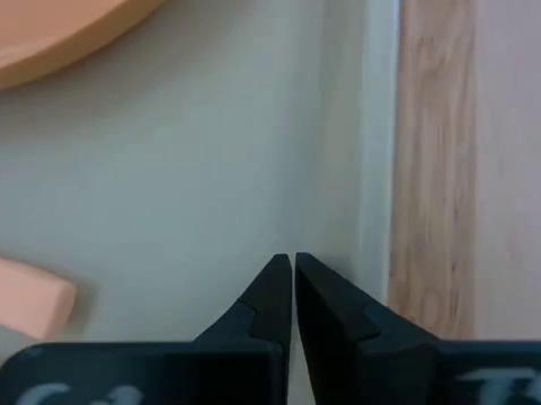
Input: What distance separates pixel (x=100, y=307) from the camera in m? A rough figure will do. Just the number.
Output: 0.13
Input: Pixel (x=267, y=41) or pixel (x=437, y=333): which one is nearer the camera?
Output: pixel (x=437, y=333)
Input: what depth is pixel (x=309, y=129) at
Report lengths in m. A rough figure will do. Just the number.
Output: 0.14
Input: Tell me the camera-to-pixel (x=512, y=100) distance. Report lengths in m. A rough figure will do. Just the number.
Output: 0.13
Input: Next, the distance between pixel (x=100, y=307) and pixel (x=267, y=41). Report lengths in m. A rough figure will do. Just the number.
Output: 0.12
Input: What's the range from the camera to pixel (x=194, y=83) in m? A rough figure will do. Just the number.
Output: 0.14
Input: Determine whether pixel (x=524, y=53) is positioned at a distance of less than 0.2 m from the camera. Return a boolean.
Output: true
